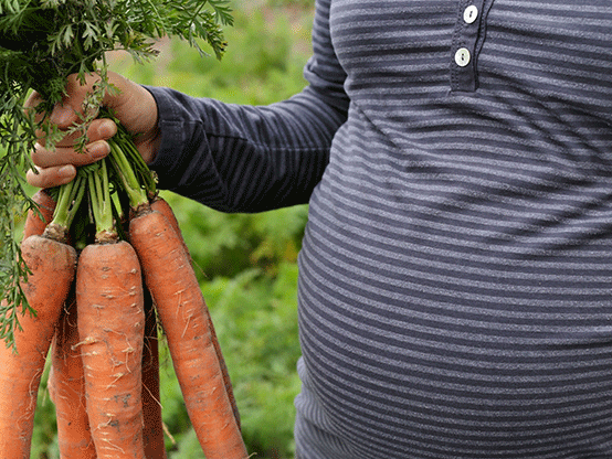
Check if the carrot near x=115, y=375 is closer to camera than the spot at x=508, y=370. Reply YES or NO.
NO
Is the gap between the camera and the shirt cuff smaller than 400 mm? Reply YES or NO.
NO
Estimate the distance from the camera to the spot at x=91, y=183. Roughly is fine. Tell me briefly.
About 659 mm.
distance from camera to the spot at x=380, y=81? Roughly is fine. Tell me briefly.
Around 652 mm.
